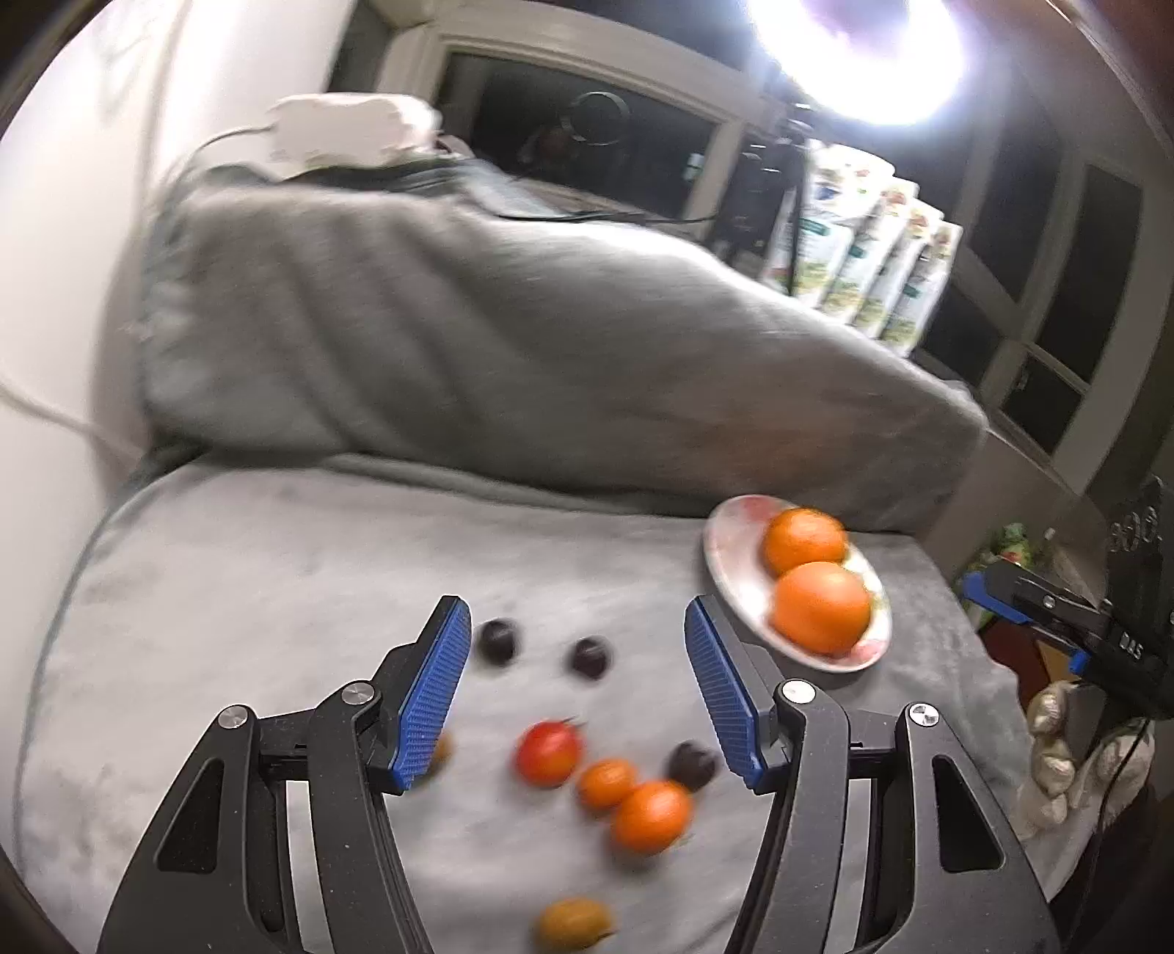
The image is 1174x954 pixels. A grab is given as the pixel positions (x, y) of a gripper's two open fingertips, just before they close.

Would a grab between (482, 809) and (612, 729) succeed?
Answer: Yes

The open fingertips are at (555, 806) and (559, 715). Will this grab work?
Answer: Yes

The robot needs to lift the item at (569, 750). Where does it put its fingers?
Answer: [[534, 693], [552, 829]]

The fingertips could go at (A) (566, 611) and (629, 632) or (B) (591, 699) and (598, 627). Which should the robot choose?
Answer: B

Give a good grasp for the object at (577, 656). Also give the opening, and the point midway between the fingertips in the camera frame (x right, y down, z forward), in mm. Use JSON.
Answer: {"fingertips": [[586, 691], [590, 632]], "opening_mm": 39, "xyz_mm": [5, 96, 239]}

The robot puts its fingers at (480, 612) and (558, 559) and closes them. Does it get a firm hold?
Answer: No

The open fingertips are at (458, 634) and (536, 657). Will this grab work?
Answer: Yes

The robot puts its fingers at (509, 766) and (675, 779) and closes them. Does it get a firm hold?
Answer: No

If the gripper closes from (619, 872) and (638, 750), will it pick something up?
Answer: Yes

